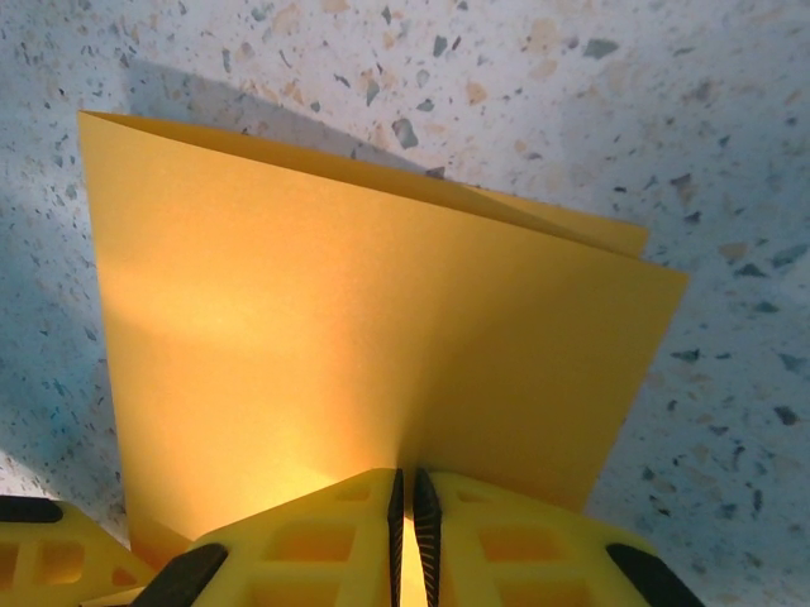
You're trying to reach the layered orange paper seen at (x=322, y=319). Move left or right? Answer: The layered orange paper seen at (x=322, y=319)? left.
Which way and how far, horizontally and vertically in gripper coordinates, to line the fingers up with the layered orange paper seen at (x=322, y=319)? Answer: It's 1.6 cm left and 3.2 cm up.
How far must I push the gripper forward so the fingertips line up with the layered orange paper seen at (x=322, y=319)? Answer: 0.9 cm ahead.
